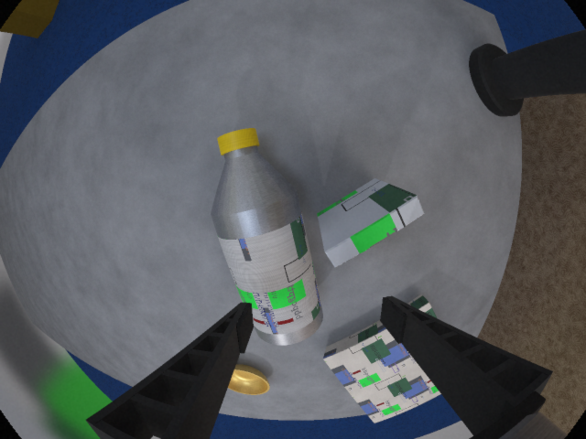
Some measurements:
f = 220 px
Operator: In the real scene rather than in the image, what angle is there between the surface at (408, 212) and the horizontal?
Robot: ~0 degrees
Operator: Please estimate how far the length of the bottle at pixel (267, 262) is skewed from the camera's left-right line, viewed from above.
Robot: ~77 degrees
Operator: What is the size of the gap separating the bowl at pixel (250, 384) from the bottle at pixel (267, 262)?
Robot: ~120 mm
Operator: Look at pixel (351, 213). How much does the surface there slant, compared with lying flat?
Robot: ~90 degrees
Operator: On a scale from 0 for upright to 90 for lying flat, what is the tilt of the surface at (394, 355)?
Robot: ~68 degrees
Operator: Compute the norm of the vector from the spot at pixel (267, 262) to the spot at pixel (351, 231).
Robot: ~58 mm
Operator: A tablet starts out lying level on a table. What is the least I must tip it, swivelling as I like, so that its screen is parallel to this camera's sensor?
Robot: ~17 degrees
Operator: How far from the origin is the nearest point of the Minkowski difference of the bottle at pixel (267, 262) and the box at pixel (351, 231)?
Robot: ~11 mm
